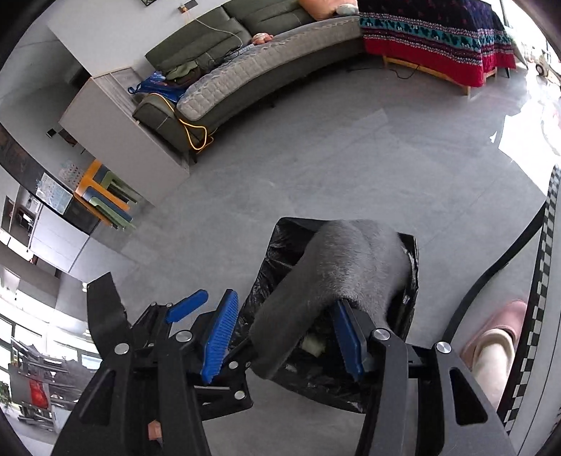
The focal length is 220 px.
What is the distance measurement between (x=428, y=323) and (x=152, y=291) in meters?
1.16

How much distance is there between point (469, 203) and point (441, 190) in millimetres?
110

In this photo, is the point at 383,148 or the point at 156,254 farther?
the point at 156,254

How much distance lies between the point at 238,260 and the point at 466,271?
0.77m

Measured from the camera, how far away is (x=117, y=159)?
0.98m

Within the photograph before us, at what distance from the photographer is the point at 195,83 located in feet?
3.63

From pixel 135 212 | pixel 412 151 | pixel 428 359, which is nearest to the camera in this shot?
pixel 428 359

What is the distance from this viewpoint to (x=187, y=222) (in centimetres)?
107.4

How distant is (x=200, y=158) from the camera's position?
137.8 centimetres

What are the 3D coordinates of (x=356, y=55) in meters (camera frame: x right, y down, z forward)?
(0.531, -1.247, 1.144)

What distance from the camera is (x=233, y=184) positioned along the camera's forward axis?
3.455ft

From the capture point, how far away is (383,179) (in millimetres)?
713

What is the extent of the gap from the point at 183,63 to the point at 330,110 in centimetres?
112.0

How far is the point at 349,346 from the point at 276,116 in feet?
4.47

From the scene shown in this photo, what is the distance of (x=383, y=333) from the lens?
0.236 feet

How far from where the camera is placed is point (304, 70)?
1147 mm

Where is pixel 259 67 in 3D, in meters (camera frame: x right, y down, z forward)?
(-0.122, -0.931, 1.021)

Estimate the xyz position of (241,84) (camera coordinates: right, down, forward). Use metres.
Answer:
(-0.228, -0.830, 1.065)

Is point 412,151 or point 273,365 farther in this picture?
point 412,151

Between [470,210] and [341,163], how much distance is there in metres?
0.52

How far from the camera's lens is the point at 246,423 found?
472 millimetres

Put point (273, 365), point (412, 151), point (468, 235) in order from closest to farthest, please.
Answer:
point (273, 365) → point (468, 235) → point (412, 151)

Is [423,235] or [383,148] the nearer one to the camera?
[423,235]
